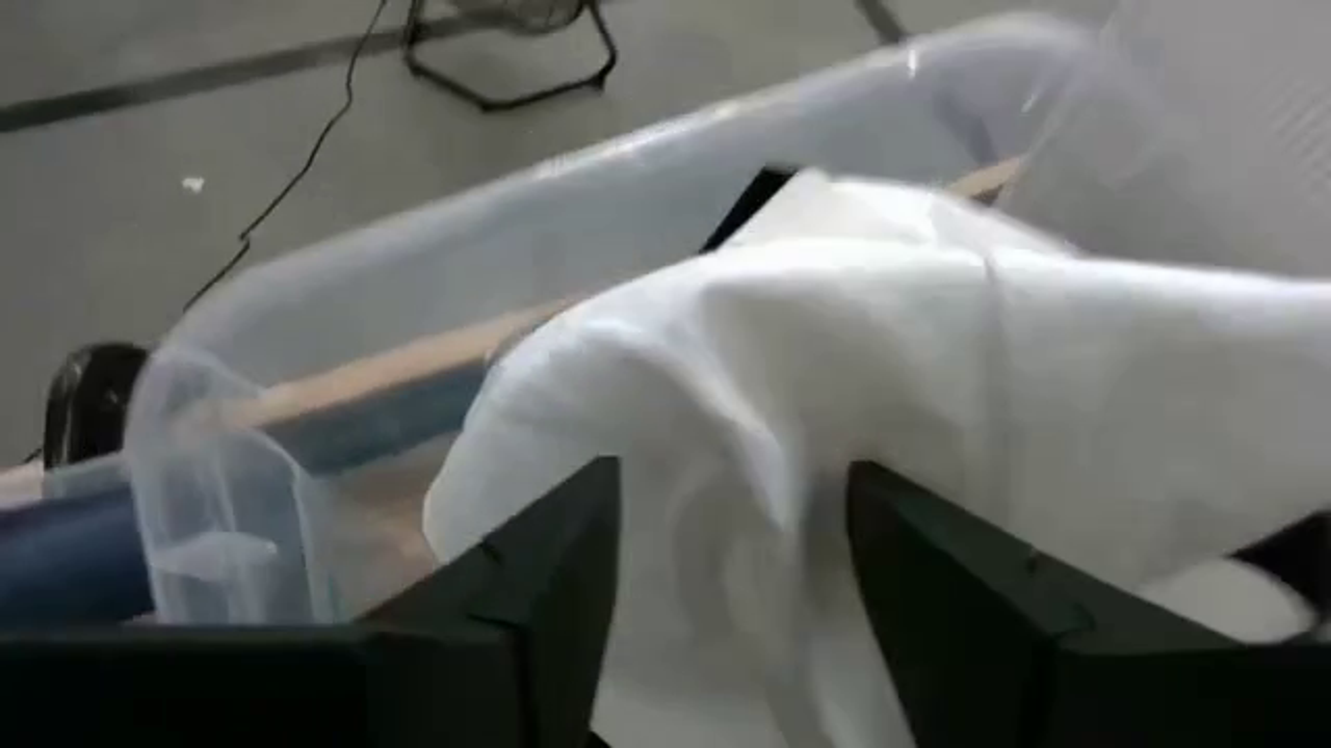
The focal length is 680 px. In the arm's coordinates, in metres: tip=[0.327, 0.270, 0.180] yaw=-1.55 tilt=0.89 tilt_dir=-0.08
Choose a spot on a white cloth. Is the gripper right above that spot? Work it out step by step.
White cloth: pixel (914, 375)
Going straight down, the gripper lands at: (732, 496)
Offset right in the image ~ 0.022 m
Offset up in the image ~ 0.010 m
Image right, in the arm's axes = (cos(yaw), sin(yaw)) = (cos(-1.55), sin(-1.55)) = (0.021, -1.000)
Image up, in the arm's axes = (-sin(yaw), cos(yaw)) = (1.000, 0.021)
Move = offset right * image right + offset up * image up = 0.022 * (0.021, -1.000) + 0.010 * (1.000, 0.021) = (0.010, -0.022) m
Goal = tip + move = (0.327, 0.270) + (0.010, -0.022) = (0.337, 0.248) m
Distance to move = sqrt(0.010**2 + (-0.022)**2) = 0.024 m
Lined up (within 0.02 m)? 0.024 >= 0.02, so no
